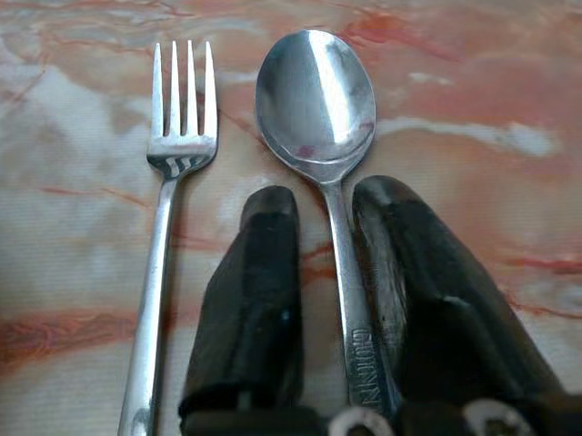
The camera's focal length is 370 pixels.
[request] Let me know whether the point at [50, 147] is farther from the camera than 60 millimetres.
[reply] Yes
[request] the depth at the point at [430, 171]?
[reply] 120 millimetres
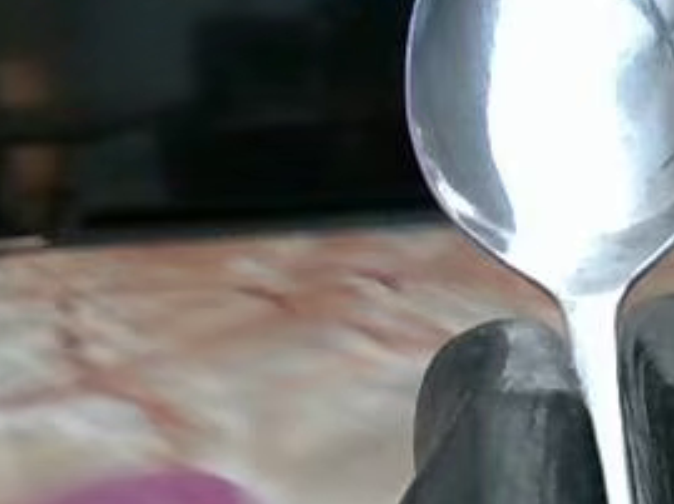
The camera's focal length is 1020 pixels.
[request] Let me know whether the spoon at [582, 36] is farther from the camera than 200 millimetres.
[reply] No
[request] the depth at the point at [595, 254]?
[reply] 113 millimetres
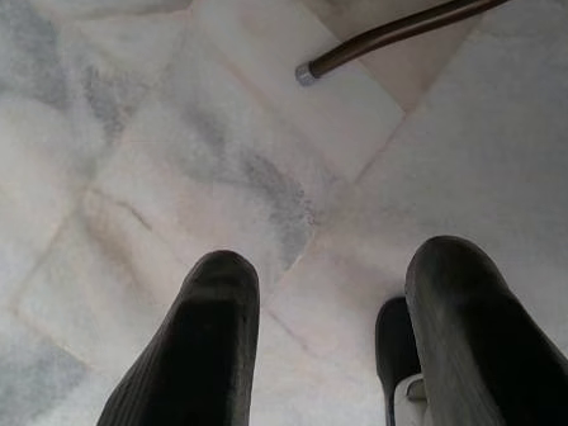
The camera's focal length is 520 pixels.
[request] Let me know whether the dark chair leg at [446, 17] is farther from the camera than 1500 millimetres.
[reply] No
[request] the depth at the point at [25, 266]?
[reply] 715 millimetres
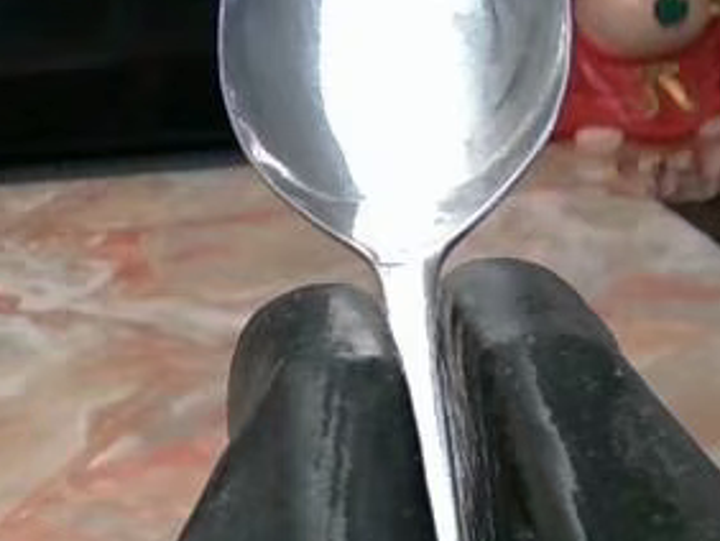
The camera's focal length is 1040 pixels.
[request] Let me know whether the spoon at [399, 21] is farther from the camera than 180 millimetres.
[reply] No
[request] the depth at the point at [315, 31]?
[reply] 122 millimetres
